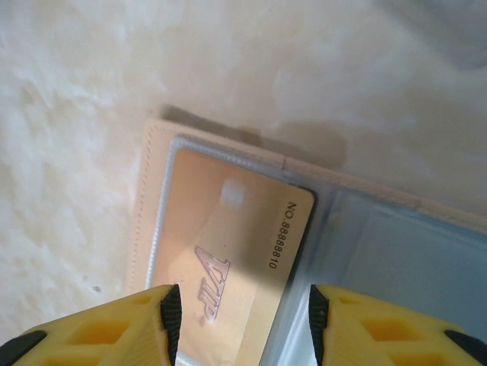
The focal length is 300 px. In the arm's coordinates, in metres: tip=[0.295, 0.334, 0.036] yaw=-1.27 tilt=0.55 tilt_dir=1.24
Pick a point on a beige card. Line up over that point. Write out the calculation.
Beige card: at (233, 226)
Where the gripper would land: (264, 279)
Error right in the image ~ -0.012 m
Error up in the image ~ 0.017 m
Image right, in the arm's axes = (cos(yaw), sin(yaw)) = (cos(-1.27), sin(-1.27)) = (0.296, -0.955)
Image up, in the arm's axes = (-sin(yaw), cos(yaw)) = (0.955, 0.296)
Move = error right * image right + error up * image up = -0.012 * (0.296, -0.955) + 0.017 * (0.955, 0.296) = (0.013, 0.016) m
Goal = tip + move = (0.295, 0.334) + (0.013, 0.016) = (0.308, 0.350) m
Distance to move = sqrt(0.013**2 + 0.016**2) = 0.021 m
Lined up before the move (within 0.02 m)? 0.021 >= 0.02, so no
